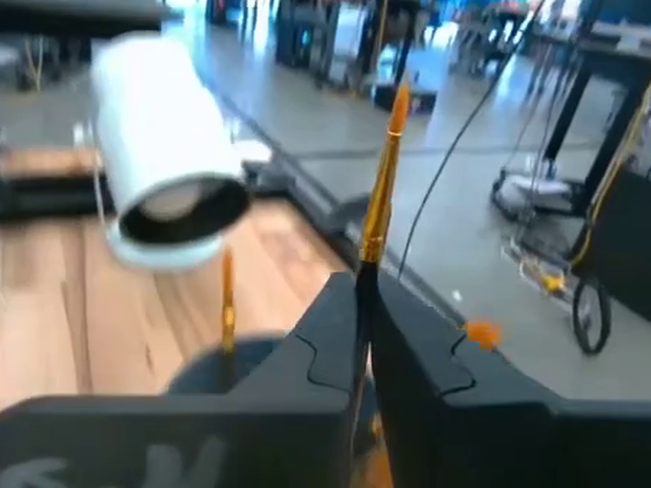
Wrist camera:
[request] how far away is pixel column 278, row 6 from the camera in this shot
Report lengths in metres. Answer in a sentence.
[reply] Pixel column 278, row 6 appears at a camera distance of 4.41 m.
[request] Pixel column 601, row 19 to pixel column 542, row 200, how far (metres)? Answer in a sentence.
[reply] From pixel column 601, row 19 to pixel column 542, row 200 it is 0.94 m.
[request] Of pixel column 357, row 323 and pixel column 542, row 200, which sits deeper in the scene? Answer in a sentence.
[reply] Between pixel column 357, row 323 and pixel column 542, row 200, the greater distance from the camera belongs to pixel column 542, row 200.
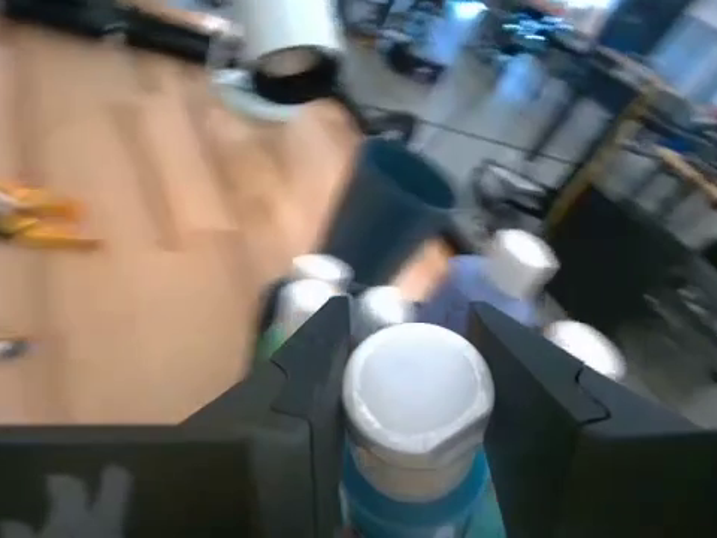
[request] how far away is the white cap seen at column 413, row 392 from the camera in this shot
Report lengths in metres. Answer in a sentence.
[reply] The white cap seen at column 413, row 392 appears at a camera distance of 0.08 m.
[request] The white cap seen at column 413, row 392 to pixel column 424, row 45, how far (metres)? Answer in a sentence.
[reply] From the white cap seen at column 413, row 392 to pixel column 424, row 45 it is 4.61 m.
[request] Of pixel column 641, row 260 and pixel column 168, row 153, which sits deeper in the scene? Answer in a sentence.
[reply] Between pixel column 641, row 260 and pixel column 168, row 153, the greater distance from the camera belongs to pixel column 641, row 260.
